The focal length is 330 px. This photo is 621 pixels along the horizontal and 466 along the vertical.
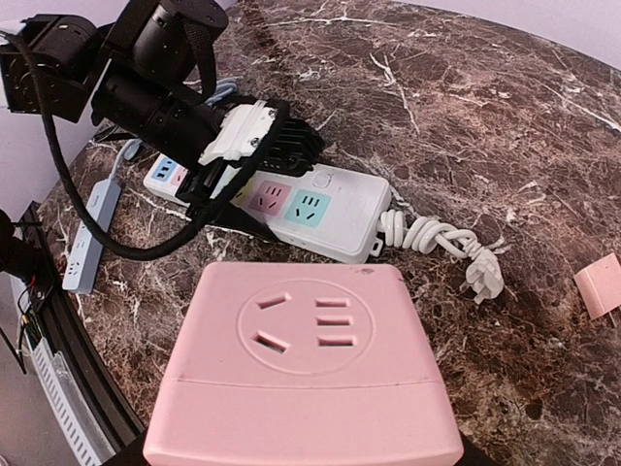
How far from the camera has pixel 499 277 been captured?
0.226 metres

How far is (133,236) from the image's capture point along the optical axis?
40.0 centimetres

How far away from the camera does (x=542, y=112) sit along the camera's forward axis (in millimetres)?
294

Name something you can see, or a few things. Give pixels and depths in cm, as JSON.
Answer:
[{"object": "pink cube socket", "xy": [310, 359], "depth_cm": 7.1}, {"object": "white plug", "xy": [482, 277], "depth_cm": 23.2}]

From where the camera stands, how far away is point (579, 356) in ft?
0.627

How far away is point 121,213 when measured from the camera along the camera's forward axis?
0.430 meters

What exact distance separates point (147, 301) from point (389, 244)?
268mm

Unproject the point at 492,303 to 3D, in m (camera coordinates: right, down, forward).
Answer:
(0.156, 0.057, 0.238)

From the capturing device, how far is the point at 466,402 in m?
0.212

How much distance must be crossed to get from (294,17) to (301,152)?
0.477 m

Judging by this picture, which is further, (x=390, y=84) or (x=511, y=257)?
(x=390, y=84)

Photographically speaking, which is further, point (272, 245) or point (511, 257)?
point (272, 245)

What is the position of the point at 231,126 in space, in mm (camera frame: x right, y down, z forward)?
(-51, -78, 230)

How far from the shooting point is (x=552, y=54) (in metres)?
0.323

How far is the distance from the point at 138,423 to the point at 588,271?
444 millimetres

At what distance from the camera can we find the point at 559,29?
1.061 feet

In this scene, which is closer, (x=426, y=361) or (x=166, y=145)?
(x=426, y=361)

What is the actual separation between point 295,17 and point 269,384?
63.6 cm
